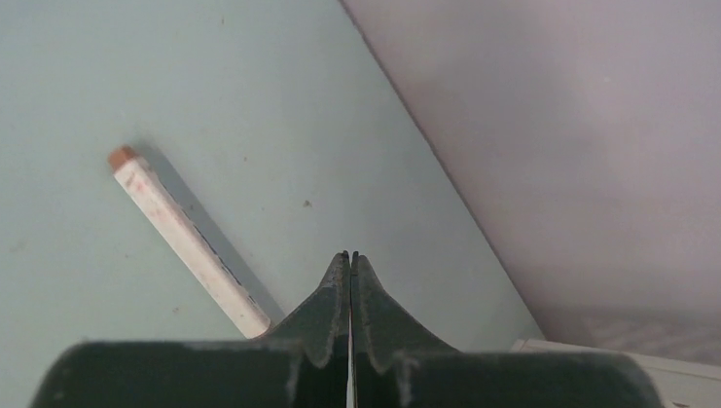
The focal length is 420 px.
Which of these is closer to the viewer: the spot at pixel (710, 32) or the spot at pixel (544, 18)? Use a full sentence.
Out of the spot at pixel (710, 32) and the spot at pixel (544, 18), closest to the camera is the spot at pixel (710, 32).
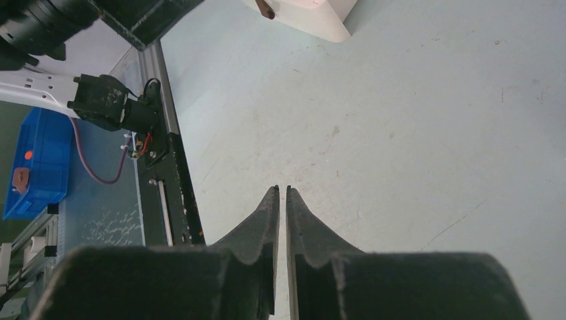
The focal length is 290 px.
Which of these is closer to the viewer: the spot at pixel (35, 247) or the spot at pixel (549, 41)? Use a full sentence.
Out of the spot at pixel (35, 247) and the spot at pixel (549, 41), closest to the camera is the spot at pixel (549, 41).
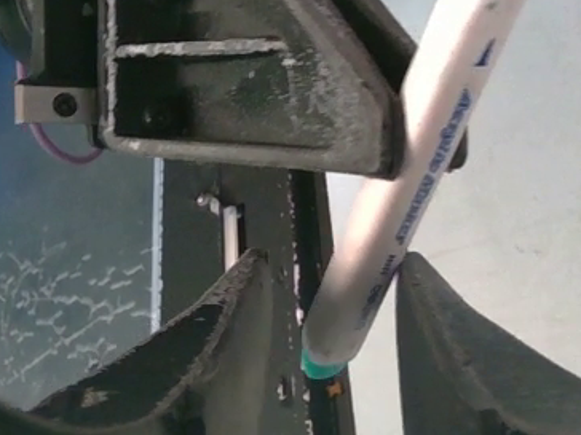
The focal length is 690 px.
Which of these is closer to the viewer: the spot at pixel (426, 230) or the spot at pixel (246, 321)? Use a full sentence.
Out of the spot at pixel (426, 230) and the spot at pixel (246, 321), closest to the camera is the spot at pixel (246, 321).
